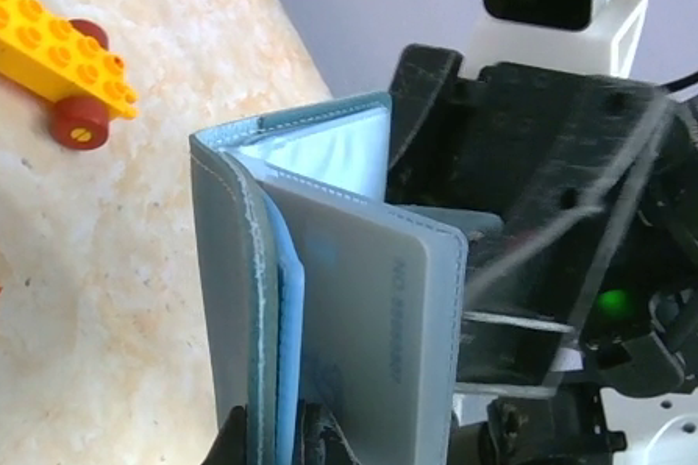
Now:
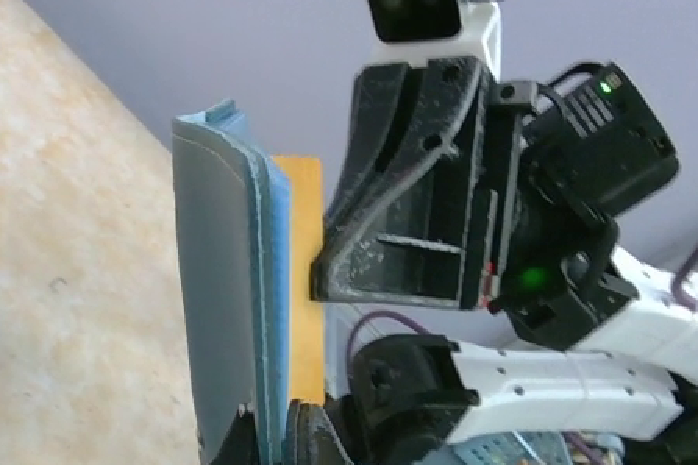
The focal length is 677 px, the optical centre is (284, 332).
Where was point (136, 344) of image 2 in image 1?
hidden
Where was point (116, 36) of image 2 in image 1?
[327, 3]
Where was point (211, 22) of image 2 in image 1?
[428, 7]
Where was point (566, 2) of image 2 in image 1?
out of view
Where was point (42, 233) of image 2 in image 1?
hidden
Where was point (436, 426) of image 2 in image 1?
out of view
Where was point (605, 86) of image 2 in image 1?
moved
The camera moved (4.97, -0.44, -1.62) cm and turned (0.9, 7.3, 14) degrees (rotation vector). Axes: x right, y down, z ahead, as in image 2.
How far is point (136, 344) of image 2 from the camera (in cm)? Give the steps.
Match in image 1: hidden, so can't triangulate
Estimated depth: about 47.8 cm
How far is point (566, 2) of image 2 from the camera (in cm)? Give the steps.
Match in image 1: out of view, so can't triangulate
Estimated depth: about 61.4 cm
